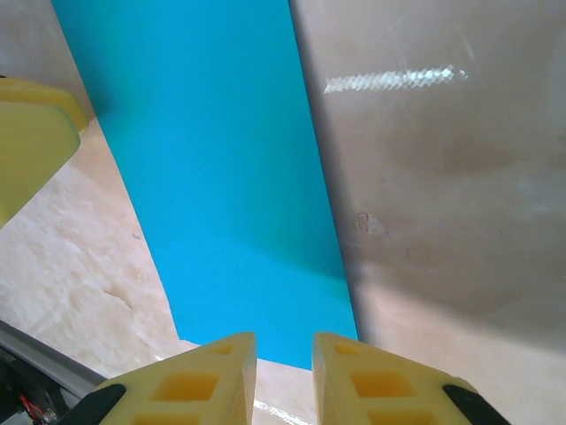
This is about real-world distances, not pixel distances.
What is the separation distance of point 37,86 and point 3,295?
0.265 metres

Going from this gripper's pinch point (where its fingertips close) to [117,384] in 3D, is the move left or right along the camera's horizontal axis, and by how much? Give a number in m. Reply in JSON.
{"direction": "left", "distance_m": 0.032}

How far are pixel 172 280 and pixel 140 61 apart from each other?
0.094 metres

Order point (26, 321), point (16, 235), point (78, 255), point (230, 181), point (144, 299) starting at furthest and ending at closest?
point (26, 321)
point (16, 235)
point (78, 255)
point (144, 299)
point (230, 181)

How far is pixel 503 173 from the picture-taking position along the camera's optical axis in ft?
0.260

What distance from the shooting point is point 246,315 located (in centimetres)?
14.4

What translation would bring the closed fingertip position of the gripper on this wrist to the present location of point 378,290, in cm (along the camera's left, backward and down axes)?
(-2.9, -1.5, -1.2)

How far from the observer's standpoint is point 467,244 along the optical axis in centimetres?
8.9

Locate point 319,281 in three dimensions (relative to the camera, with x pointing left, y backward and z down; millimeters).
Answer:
(-12, -118, 22)

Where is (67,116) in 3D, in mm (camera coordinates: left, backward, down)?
(76, -122, -35)

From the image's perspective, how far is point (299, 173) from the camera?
0.107 m

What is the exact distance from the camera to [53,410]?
0.332 meters

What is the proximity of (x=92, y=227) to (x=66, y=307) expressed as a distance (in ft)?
0.321

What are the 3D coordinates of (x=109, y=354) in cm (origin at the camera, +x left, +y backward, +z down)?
(11.9, -23.5, 9.4)

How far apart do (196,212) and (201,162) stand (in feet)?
0.070

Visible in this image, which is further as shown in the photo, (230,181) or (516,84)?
(230,181)

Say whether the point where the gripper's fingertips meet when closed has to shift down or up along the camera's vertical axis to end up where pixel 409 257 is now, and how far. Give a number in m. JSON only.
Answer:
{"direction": "up", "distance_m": 0.024}

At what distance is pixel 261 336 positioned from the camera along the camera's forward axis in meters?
0.144

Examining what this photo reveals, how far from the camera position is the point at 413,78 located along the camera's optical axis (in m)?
0.082

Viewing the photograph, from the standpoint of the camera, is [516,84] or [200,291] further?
[200,291]

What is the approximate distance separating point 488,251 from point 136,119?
0.128 m

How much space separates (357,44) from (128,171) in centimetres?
10.9

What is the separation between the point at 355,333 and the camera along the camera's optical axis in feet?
0.386

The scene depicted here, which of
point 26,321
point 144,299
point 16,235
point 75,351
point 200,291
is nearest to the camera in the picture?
point 200,291

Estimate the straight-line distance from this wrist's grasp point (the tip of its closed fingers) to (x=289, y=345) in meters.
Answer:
0.046

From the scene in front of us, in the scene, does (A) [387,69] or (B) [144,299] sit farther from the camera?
(B) [144,299]

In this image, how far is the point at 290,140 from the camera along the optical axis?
104 mm
